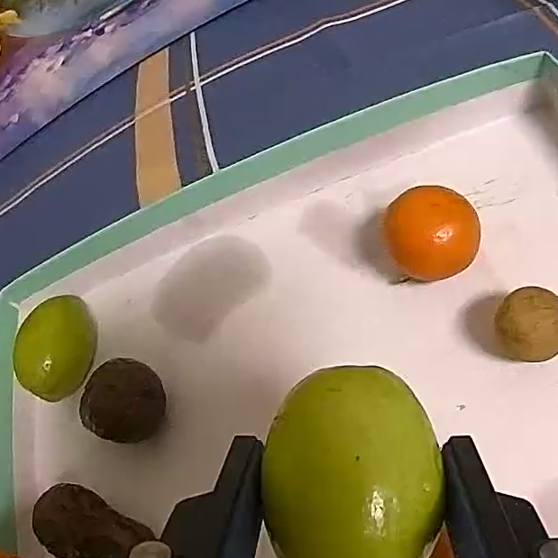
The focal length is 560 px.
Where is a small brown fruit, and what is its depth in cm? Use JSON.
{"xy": [532, 318], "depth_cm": 16.6}
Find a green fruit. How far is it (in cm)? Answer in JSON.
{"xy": [352, 477], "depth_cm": 9.7}
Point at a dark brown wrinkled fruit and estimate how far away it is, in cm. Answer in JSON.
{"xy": [71, 522], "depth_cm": 18.2}
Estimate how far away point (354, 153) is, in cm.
23.3
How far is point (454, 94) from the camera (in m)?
0.217
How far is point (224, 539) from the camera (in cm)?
8.4
